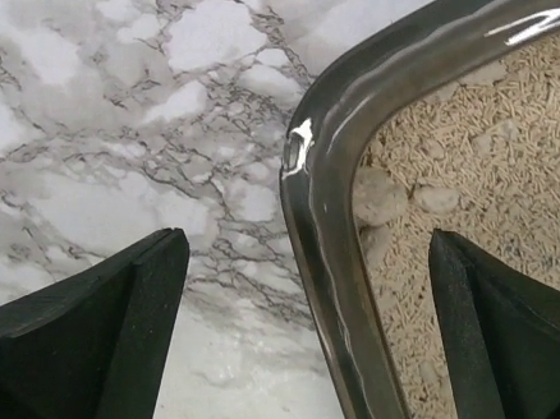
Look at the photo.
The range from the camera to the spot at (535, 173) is 23 centimetres.
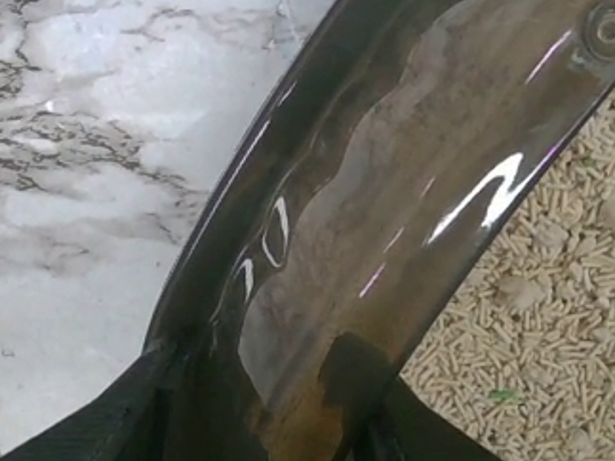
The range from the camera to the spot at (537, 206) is 20 centimetres.
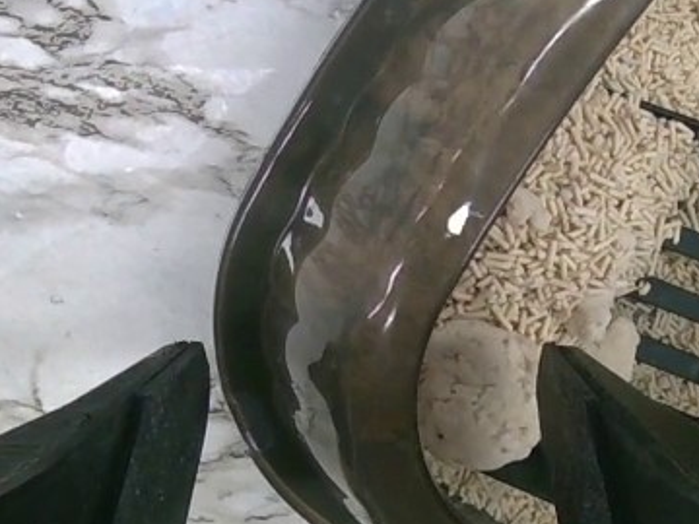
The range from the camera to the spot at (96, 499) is 10 centimetres.
